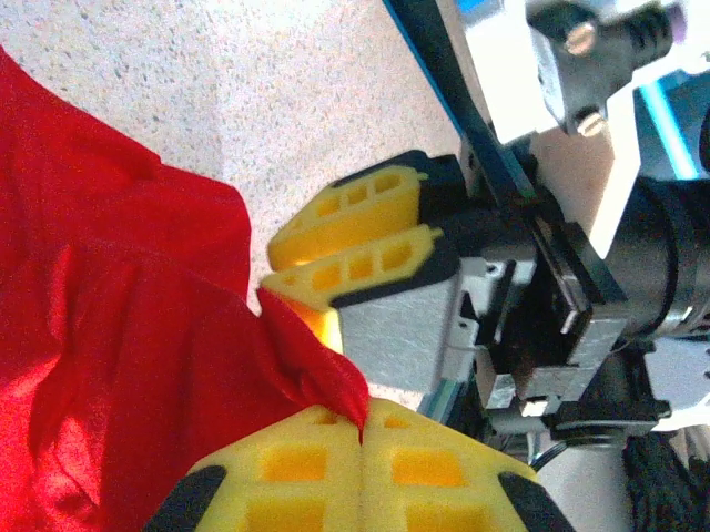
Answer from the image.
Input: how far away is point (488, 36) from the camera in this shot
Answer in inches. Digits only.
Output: 3.6
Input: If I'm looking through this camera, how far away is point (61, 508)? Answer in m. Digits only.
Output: 0.157
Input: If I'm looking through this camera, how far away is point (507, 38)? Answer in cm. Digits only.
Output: 9.1
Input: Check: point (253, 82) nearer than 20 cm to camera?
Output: No.
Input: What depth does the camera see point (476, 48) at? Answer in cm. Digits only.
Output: 9.4
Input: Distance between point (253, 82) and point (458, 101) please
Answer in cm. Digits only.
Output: 34.7
